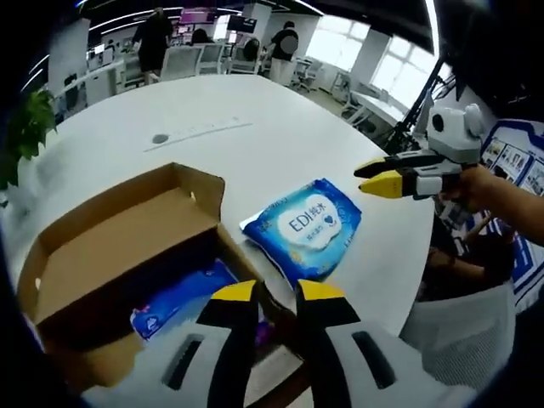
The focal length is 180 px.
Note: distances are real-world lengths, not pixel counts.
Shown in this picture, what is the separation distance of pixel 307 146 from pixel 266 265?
0.327 meters

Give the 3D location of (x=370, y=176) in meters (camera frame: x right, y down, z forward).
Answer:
(0.123, -0.035, 0.217)

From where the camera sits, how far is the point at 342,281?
0.772ft

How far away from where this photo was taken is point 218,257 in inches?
6.47

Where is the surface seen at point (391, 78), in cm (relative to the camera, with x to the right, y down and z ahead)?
(283.2, -309.8, 302.1)

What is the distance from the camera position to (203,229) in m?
0.140

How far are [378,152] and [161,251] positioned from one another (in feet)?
2.296

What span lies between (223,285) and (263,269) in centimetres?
8.1

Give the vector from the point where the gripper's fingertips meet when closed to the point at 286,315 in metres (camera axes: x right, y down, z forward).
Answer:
(0.010, 0.044, 0.005)

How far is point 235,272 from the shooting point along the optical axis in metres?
0.151

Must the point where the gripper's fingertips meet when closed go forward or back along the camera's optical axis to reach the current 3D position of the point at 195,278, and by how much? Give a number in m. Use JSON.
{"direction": "forward", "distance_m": 0.023}

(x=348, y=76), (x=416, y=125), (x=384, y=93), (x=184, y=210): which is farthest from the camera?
(x=348, y=76)

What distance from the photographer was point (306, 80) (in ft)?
12.382

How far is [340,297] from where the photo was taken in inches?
3.45

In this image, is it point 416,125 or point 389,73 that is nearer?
point 416,125

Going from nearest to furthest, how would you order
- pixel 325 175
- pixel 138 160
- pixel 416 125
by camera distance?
pixel 138 160 < pixel 325 175 < pixel 416 125

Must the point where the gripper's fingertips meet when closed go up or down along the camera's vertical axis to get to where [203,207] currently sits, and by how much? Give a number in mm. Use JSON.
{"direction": "up", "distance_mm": 45}

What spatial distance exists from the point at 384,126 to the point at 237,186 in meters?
2.626

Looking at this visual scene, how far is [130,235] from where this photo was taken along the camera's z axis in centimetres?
14.1

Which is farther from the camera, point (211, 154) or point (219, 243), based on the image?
point (211, 154)

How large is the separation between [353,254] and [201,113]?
1.681 feet

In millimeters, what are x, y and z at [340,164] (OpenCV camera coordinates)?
(159, -97, 435)

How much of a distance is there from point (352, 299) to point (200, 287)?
0.206 m

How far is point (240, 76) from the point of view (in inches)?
31.75

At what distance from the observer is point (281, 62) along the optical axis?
2685mm

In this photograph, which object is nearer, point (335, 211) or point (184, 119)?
point (335, 211)

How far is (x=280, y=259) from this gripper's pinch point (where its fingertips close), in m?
0.081
